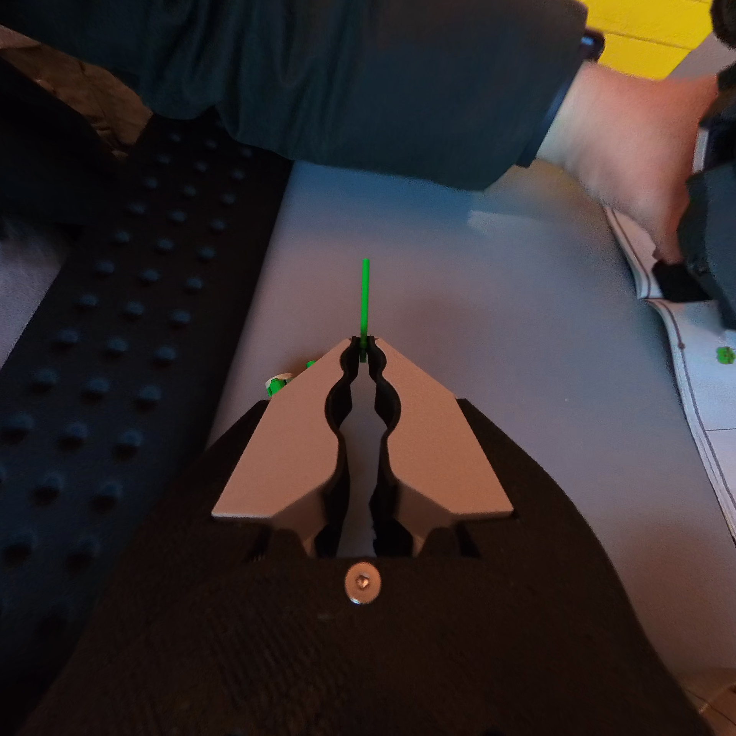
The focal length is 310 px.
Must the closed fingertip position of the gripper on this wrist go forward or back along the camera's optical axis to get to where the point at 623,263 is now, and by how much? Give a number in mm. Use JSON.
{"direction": "forward", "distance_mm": 87}

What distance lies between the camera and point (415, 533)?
73 mm

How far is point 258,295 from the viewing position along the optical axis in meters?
0.197

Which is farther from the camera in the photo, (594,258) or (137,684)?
(594,258)

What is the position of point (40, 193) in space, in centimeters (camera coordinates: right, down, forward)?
(-21.3, -11.3, 20.1)

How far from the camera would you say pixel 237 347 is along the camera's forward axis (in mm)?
184

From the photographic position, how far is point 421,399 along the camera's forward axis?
0.315 ft

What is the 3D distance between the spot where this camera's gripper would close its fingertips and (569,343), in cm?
15.0

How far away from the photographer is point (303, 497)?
0.221 ft

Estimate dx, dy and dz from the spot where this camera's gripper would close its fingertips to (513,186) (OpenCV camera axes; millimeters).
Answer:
(123, -138, 104)

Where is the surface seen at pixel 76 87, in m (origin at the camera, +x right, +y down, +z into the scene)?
(-0.262, -0.252, 0.277)

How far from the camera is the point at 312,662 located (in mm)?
42

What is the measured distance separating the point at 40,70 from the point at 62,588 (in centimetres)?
38.7

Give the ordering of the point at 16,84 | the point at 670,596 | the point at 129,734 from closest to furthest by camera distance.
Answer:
the point at 129,734 < the point at 670,596 < the point at 16,84

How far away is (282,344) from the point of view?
0.188 metres

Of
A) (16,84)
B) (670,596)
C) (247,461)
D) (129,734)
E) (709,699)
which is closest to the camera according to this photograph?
(129,734)

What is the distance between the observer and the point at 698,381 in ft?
0.650

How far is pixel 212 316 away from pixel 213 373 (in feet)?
0.102

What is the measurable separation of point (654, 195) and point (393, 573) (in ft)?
0.675

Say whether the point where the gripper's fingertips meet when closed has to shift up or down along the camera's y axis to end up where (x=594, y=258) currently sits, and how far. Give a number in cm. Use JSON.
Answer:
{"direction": "up", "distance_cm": 7.1}

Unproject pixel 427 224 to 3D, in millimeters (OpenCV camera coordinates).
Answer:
(45, -109, 233)

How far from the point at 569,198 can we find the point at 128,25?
30.9 centimetres

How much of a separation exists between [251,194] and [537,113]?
0.172 metres

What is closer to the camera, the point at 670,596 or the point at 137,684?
the point at 137,684

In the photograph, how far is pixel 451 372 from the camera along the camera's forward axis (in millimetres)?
193

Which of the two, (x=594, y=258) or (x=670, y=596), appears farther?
(x=594, y=258)

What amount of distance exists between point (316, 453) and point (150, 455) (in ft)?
0.351
